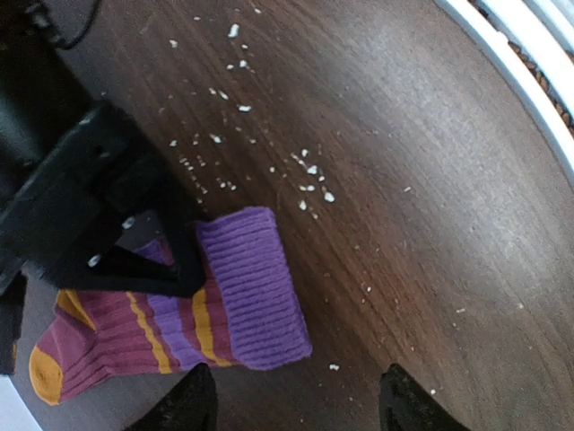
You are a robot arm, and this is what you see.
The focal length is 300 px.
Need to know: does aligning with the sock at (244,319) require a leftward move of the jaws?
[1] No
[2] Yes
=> [2] Yes
